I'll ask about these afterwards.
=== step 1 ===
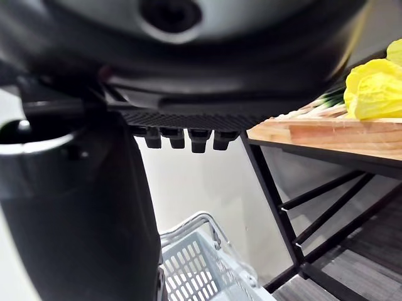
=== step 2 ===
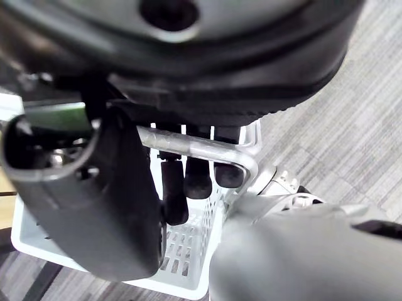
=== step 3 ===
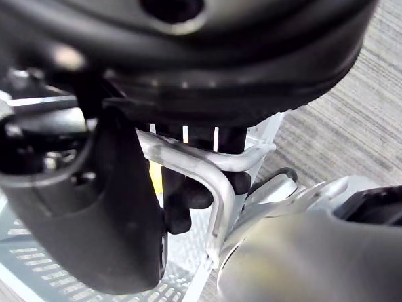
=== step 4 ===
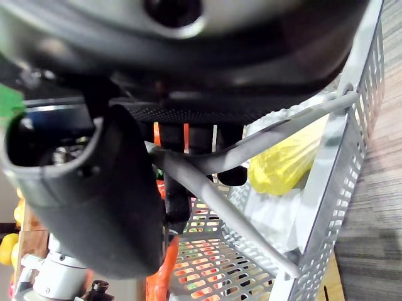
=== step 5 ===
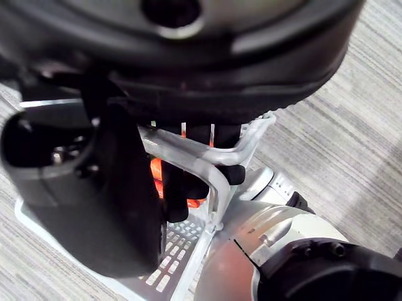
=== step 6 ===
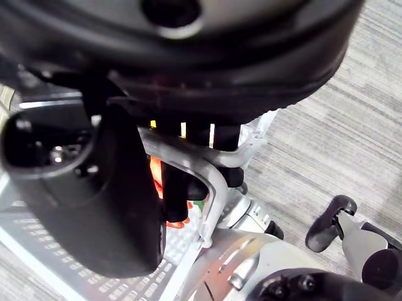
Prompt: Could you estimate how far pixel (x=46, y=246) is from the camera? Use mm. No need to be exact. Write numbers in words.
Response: two hundred sixty-eight millimetres

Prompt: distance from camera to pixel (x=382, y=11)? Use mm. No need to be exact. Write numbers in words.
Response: five hundred forty-eight millimetres

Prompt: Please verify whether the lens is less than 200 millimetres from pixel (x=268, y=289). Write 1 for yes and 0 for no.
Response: 1

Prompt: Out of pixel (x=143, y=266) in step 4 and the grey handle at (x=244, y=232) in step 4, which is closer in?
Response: pixel (x=143, y=266) in step 4

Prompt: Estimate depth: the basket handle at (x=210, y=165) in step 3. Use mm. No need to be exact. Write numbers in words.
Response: eighty-eight millimetres

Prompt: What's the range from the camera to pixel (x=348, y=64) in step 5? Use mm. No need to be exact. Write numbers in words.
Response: five hundred forty-four millimetres

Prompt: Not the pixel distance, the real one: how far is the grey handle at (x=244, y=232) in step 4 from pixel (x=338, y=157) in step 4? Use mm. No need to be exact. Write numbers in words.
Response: ninety-five millimetres

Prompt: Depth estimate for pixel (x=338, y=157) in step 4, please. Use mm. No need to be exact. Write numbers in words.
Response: one hundred thirty-seven millimetres

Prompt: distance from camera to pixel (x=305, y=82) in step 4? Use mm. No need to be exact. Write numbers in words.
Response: fifty-five millimetres

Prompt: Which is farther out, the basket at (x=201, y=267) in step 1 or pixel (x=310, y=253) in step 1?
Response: pixel (x=310, y=253) in step 1

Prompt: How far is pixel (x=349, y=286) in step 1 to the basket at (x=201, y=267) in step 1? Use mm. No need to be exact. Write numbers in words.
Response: six hundred four millimetres

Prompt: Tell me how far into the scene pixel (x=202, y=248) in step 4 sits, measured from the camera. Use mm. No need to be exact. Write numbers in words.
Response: three hundred nineteen millimetres

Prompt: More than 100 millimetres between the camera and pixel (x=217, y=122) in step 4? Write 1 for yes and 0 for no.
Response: 0

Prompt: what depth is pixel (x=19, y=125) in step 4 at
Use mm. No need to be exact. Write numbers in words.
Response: forty-six millimetres

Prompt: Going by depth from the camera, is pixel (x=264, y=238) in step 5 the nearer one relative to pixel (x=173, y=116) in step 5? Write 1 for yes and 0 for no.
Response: 0

